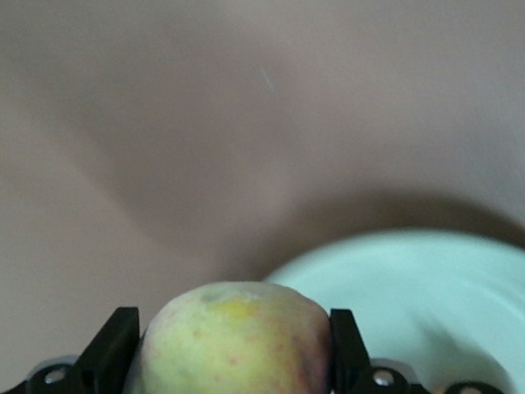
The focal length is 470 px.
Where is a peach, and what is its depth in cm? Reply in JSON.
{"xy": [231, 364], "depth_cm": 12.2}
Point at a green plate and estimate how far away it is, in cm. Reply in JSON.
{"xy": [482, 316], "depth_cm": 25.4}
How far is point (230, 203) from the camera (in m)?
0.26
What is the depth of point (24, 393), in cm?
11.4
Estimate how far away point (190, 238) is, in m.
0.27
